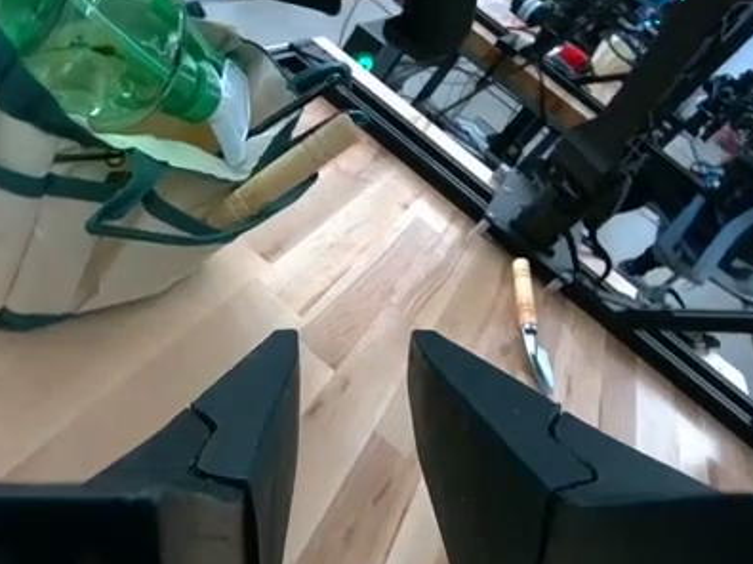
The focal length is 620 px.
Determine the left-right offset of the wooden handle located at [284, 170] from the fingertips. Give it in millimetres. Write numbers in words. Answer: left seventeen millimetres
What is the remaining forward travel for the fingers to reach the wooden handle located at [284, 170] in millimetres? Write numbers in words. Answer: two hundred five millimetres
